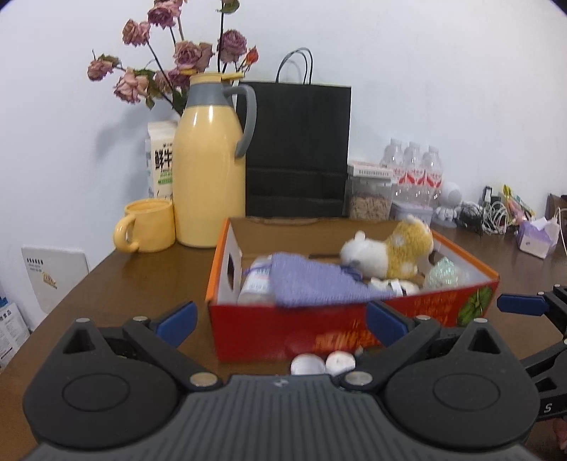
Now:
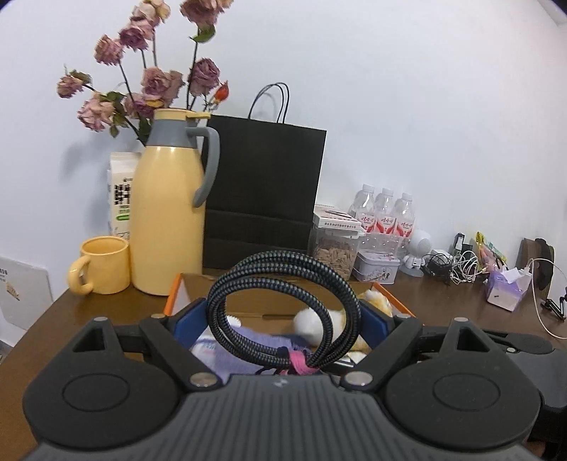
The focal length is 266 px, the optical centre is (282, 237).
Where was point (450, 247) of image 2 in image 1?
[480, 199]
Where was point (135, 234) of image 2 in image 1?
[179, 191]
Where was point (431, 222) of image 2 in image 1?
[459, 175]
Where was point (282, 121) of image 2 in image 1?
[308, 82]
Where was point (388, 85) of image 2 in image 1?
[404, 46]
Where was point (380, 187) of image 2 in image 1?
[407, 141]
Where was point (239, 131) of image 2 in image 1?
[268, 94]
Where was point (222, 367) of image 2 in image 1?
[276, 288]
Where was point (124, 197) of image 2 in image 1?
[165, 161]
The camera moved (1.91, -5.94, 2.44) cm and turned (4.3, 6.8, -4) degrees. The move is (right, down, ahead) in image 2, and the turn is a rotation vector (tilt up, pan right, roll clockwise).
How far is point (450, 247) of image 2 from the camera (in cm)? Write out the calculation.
In image 1: (480, 199)
Lens distortion: too large to triangulate
Estimated depth ≈ 78.8 cm
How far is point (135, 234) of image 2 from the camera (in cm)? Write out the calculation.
In image 1: (179, 191)
Lens distortion: too large to triangulate
Estimated depth ≈ 39.5 cm
